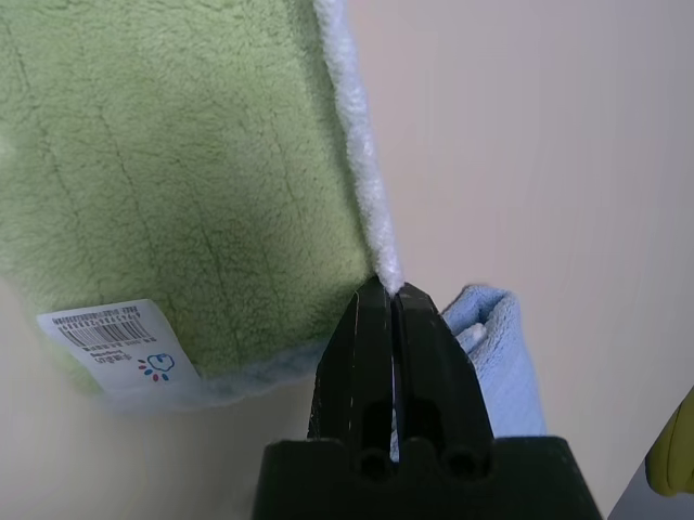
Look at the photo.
From the viewpoint of this photo, point [174, 376] is 0.134 m away.
In camera coordinates, point [176, 342] has a depth of 0.129 m.
Measured from the camera, point [566, 301] is 0.358 m away.
In this image, the depth of point [137, 202] is roughly 0.114 m.
The distance between the lens and point [509, 446] is 0.065 m.
Between point [84, 109] and point [152, 406], the one closer to the camera is point [84, 109].
